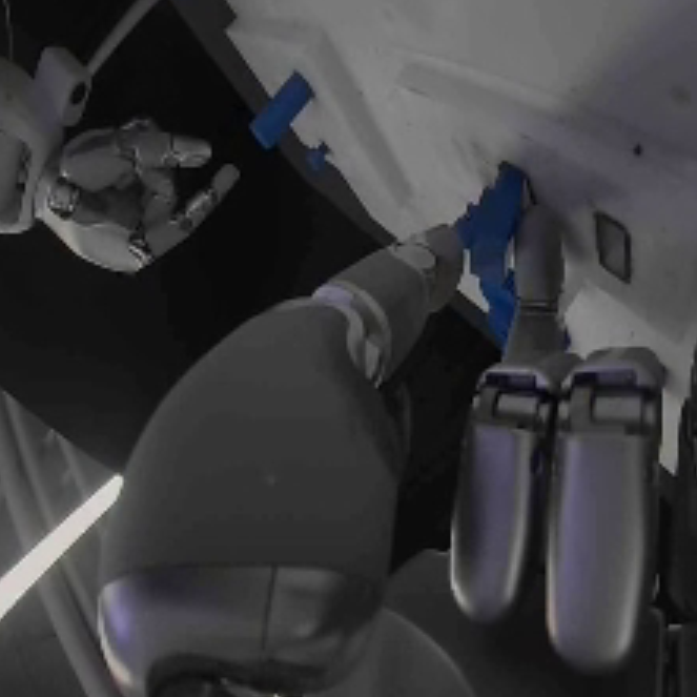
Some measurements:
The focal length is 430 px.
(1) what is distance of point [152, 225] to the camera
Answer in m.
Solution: 0.373 m
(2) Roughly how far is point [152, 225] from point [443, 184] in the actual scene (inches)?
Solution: 11.3 in
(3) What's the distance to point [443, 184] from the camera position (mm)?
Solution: 203 mm
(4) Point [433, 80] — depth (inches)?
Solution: 5.2 in
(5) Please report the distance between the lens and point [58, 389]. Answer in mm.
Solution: 1143 mm
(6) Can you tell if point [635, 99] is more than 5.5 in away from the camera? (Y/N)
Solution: N
